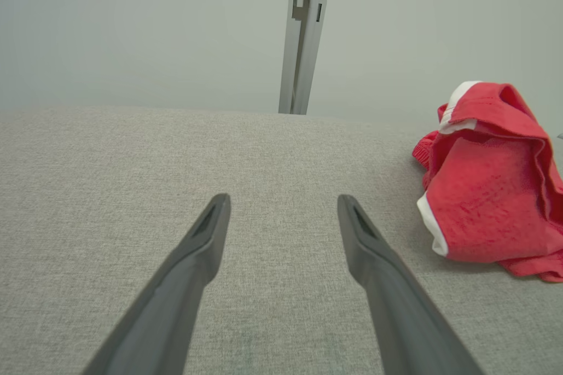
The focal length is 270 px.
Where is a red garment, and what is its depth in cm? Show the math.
Pixel: (498, 204)
Opposite edges: (426, 225), (555, 168)
Size in pixels = sqrt((555 - 426)^2 + (225 - 168)^2) = 141 px
Actual size ≈ 9.5 cm
Depth = focal length * actual size / size in pixels = 270 * 9.5 / 141 = 18.2 cm
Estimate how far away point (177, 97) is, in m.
0.647
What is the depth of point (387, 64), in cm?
65.9
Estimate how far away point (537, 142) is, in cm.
16.4
